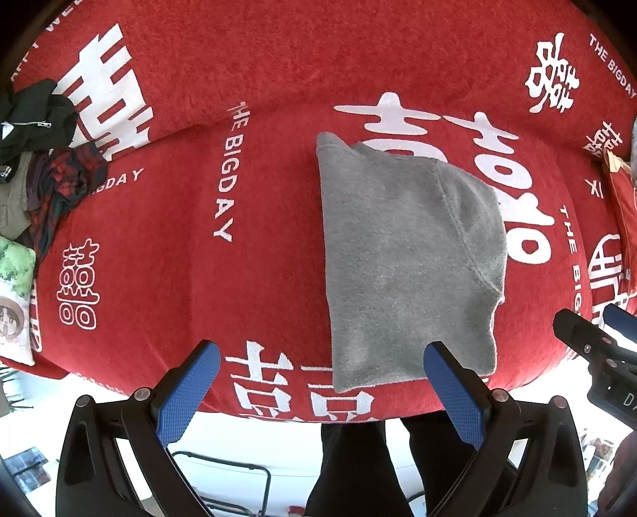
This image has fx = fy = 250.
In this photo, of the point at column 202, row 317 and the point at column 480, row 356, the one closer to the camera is the point at column 480, row 356.
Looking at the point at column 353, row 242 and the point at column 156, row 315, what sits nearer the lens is the point at column 353, row 242.
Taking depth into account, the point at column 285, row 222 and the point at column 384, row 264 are 14.4 centimetres apart.
